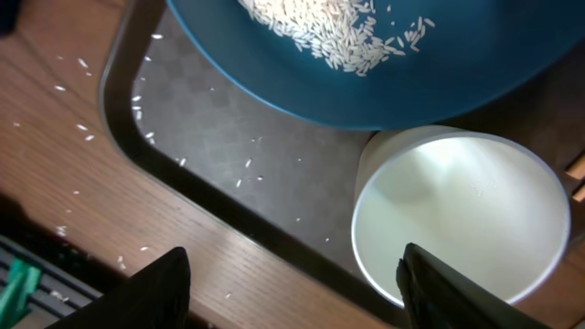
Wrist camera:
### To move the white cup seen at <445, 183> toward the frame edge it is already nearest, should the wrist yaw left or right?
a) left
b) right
a

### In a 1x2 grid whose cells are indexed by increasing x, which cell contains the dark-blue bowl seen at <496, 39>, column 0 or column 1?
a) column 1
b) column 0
a

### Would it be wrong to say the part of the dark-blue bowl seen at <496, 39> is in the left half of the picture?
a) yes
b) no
a

